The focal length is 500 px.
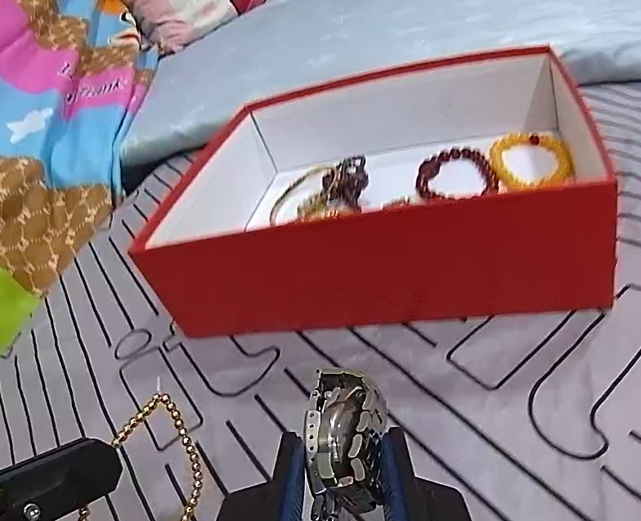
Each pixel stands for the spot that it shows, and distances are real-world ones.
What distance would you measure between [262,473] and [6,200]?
445mm

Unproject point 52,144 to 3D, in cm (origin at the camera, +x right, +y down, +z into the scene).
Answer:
(-32.7, -15.0, 55.0)

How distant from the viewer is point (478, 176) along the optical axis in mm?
311

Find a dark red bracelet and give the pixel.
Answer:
(455, 173)

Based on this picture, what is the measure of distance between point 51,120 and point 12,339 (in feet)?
1.039

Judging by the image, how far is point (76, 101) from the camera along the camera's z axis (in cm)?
62.9

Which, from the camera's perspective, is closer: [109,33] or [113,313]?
[113,313]

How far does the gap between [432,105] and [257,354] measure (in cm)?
21.4

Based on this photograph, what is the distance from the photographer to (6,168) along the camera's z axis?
0.491 m

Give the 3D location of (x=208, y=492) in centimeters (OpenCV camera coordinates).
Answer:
(-5.0, 9.9, 19.9)

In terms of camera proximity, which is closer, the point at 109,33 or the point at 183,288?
the point at 183,288

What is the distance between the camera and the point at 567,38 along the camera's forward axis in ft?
1.232

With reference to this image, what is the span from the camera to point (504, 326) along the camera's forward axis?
0.213m

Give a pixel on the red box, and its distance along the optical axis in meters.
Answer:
(398, 273), 0.215 meters

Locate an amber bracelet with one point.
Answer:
[531, 159]

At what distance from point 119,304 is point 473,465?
26.7 cm

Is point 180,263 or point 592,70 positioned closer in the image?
point 180,263

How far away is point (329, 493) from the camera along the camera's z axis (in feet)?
0.349

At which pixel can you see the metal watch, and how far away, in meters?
[345,442], 0.112 meters

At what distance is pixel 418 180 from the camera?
1.058 ft

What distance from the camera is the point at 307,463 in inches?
4.16
